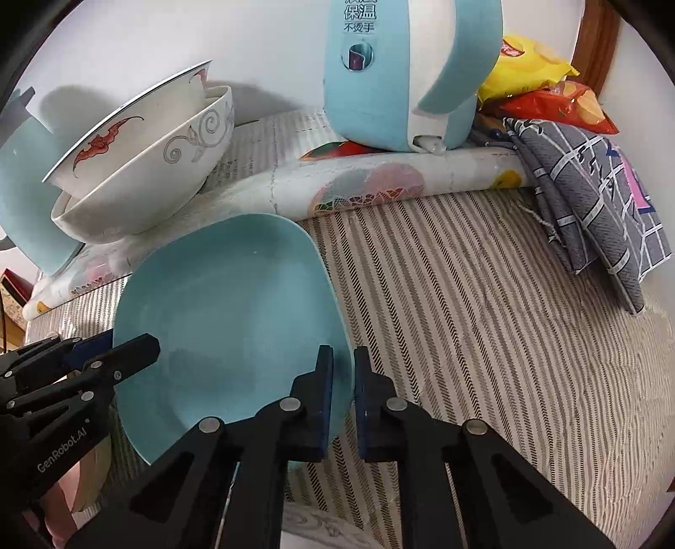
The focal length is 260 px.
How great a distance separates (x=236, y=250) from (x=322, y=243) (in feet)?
0.185

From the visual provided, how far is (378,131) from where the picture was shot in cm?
18.0

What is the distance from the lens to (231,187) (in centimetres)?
17.4

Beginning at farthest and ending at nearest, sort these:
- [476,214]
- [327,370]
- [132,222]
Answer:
[476,214]
[132,222]
[327,370]

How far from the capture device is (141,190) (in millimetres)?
117

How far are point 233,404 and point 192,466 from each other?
85 mm

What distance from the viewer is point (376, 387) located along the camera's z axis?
0.089 meters

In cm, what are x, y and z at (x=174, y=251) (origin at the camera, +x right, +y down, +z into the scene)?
(-11.1, -2.4, 14.4)

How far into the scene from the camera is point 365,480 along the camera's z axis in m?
0.108

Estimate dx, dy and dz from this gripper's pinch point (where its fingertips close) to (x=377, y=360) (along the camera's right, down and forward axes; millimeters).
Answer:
(18, 3, 7)

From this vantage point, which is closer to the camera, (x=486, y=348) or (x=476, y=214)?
(x=486, y=348)

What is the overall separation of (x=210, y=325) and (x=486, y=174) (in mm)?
224

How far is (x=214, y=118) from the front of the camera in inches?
5.27

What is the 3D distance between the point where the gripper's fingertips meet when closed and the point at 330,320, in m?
0.022

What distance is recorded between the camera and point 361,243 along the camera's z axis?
0.167 meters

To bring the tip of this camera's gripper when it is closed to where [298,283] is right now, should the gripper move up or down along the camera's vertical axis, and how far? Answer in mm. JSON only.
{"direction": "up", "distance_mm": 39}

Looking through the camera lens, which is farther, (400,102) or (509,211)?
(509,211)

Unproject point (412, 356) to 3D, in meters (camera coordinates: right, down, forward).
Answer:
(0.038, 0.038, 0.136)

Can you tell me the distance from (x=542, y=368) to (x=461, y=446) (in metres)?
0.115

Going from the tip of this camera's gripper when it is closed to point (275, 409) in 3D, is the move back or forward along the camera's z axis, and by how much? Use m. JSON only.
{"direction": "back", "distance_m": 0.055}

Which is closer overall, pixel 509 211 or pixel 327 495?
pixel 327 495

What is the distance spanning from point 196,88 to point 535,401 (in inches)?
12.28

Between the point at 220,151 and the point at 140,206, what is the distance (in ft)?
0.242

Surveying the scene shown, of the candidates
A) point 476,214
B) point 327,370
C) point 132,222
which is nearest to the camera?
point 327,370

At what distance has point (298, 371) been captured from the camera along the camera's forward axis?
130 mm

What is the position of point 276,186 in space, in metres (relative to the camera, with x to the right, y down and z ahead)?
(-0.043, -0.066, 0.157)

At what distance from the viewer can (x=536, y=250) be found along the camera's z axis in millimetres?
163
